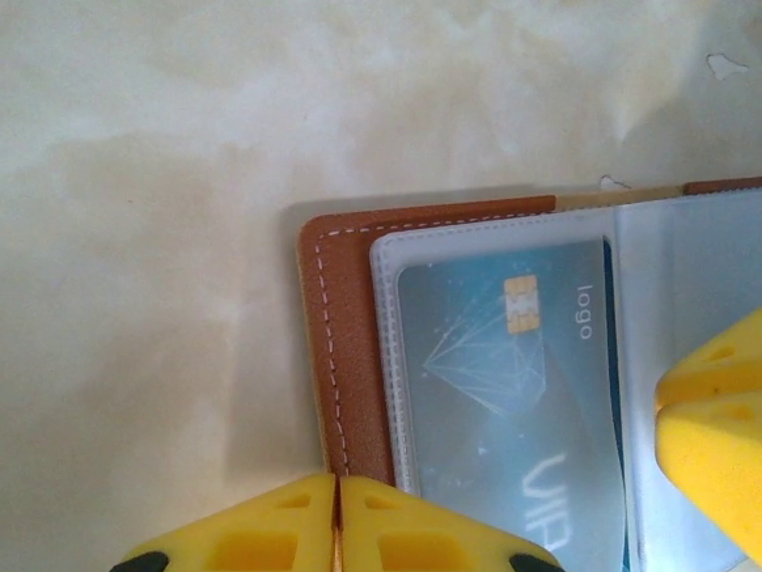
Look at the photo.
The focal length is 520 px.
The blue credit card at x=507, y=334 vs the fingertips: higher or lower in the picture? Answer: Higher.
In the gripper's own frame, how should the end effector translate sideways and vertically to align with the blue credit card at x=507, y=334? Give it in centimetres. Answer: Right 3.3 centimetres and up 2.3 centimetres.
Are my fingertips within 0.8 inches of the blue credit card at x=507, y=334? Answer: Nope.
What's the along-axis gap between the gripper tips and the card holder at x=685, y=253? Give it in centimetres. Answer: Approximately 4.5 centimetres.
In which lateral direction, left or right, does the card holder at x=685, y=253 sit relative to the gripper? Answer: Right.
